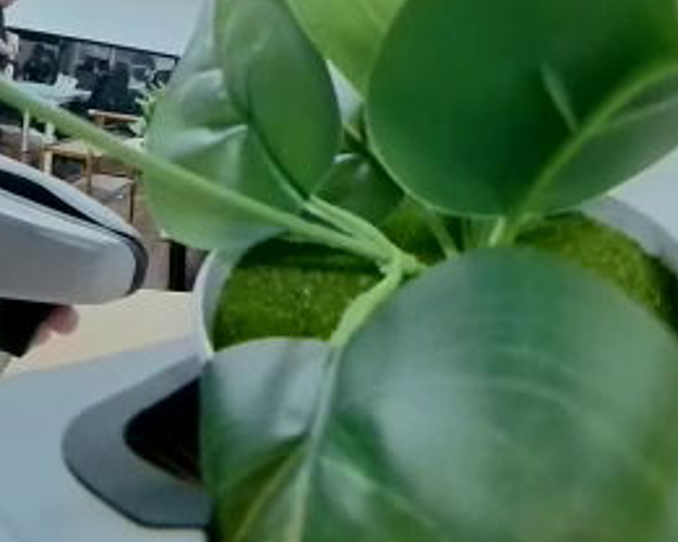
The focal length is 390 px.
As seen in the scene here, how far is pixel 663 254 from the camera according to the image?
0.281 ft

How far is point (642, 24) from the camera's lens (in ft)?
0.132

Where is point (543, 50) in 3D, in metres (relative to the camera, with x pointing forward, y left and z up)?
(0.050, -0.032, 0.035)

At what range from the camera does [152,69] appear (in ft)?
14.680

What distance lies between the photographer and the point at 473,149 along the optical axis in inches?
2.76

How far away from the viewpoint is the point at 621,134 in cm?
5.9

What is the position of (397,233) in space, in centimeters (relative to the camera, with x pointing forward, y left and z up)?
(10.6, -1.5, 1.0)

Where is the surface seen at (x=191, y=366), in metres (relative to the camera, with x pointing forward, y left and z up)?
(0.097, 0.034, -0.023)

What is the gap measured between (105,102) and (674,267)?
4996 millimetres

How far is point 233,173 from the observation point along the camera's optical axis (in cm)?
9.2

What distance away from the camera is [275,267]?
113 mm

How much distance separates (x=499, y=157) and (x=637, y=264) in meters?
0.057

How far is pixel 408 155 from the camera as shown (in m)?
0.076

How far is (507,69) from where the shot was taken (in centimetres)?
5.5

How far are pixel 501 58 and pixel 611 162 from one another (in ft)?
0.112
